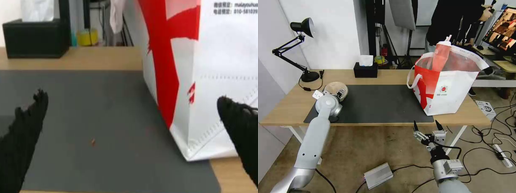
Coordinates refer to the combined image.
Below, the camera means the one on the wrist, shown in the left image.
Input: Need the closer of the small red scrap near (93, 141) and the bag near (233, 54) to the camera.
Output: The bag.
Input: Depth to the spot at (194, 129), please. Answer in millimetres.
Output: 289 millimeters.
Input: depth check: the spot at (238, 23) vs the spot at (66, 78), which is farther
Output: The spot at (66, 78).
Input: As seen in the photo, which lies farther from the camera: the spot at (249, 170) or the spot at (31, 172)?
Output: The spot at (31, 172).
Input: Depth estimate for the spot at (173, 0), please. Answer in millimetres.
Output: 273 millimeters.
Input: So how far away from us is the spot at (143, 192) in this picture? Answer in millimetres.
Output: 266 millimeters.
